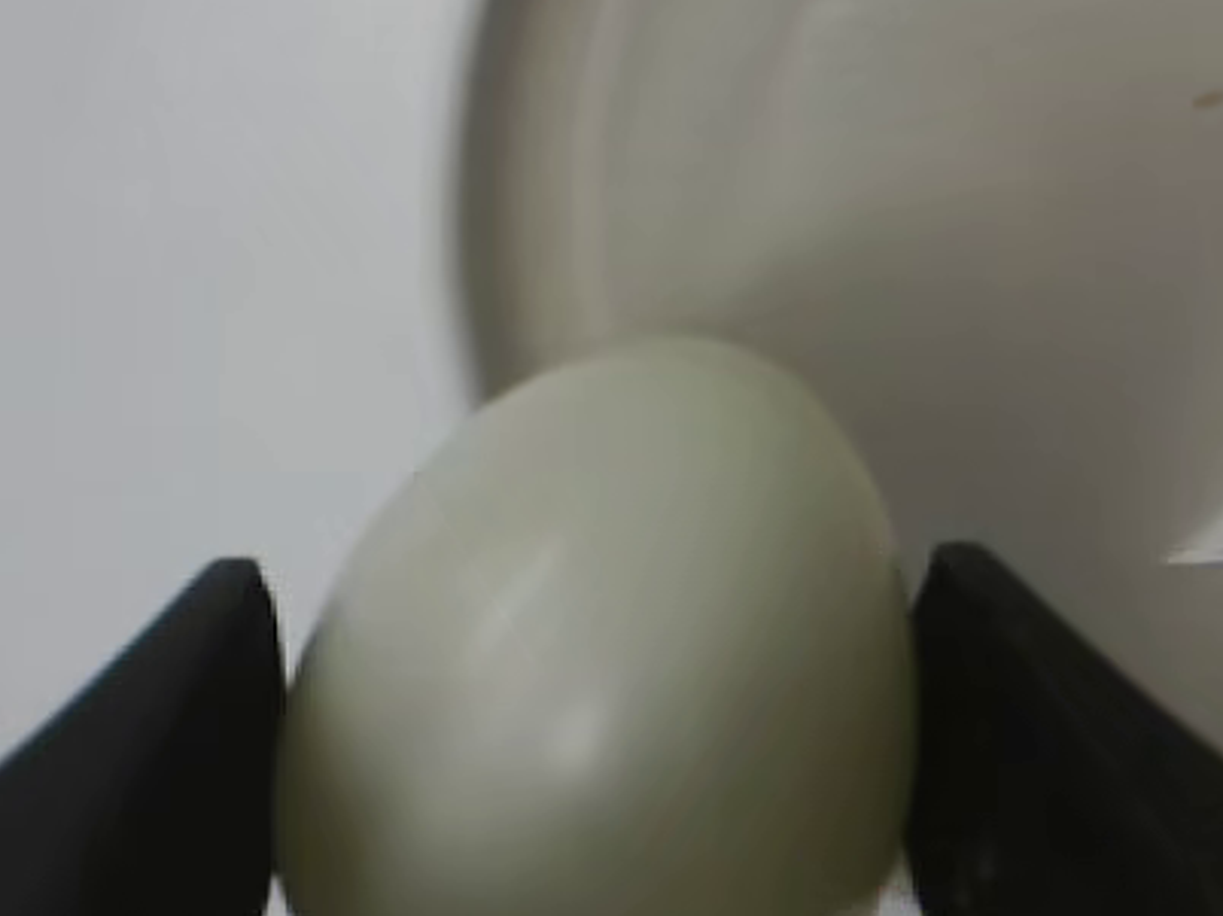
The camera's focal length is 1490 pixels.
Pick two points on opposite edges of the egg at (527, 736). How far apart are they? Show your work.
Actual size ≈ 4.6 cm
Endpoints: (284, 736), (914, 736)
Size in pixels = 914 − 284 = 630 px
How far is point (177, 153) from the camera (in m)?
0.226
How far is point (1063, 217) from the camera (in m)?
0.190
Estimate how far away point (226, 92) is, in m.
0.222
